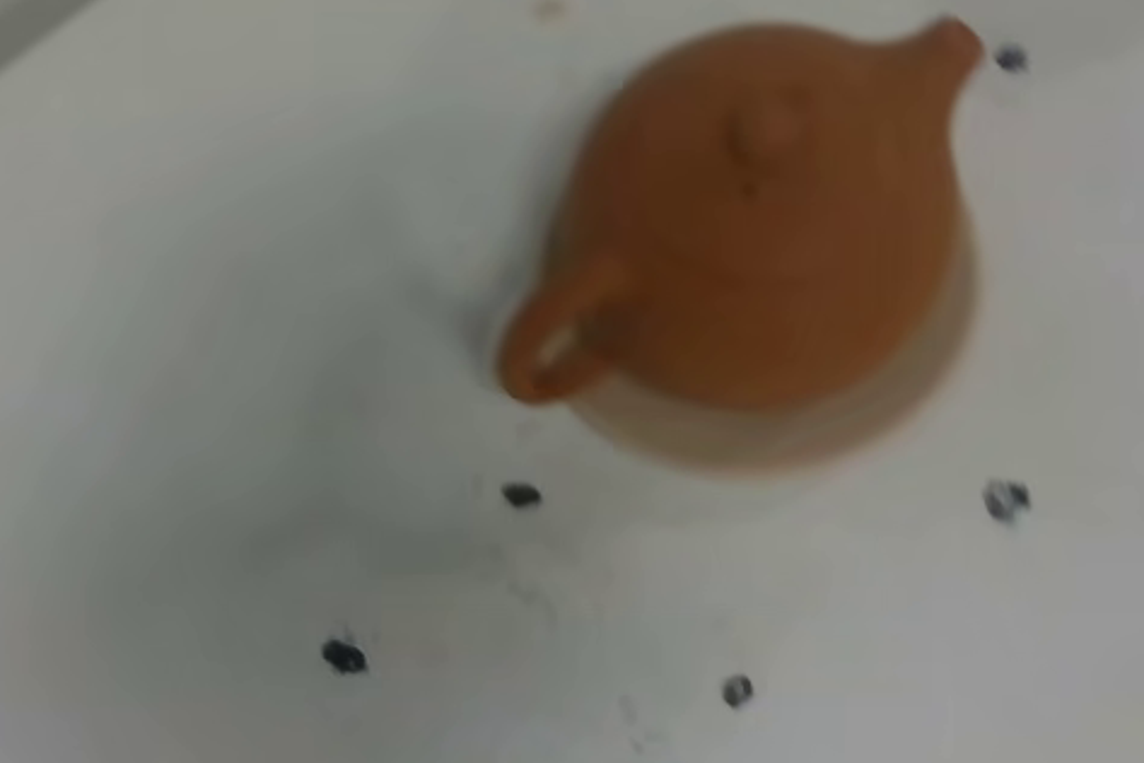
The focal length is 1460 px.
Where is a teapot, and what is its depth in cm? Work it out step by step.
Position in the image: (771, 211)
Edges: (560, 202), (958, 219)
Apparent size = √((958 - 560)² + (219 - 202)²) = 398 px
Actual size ≈ 9.2 cm
Distance from the camera = focal length × actual size / apparent size = 1460 × 9.2 / 398 = 33.7 cm
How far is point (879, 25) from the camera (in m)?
0.403
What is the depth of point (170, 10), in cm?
44.4
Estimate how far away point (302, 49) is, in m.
0.432
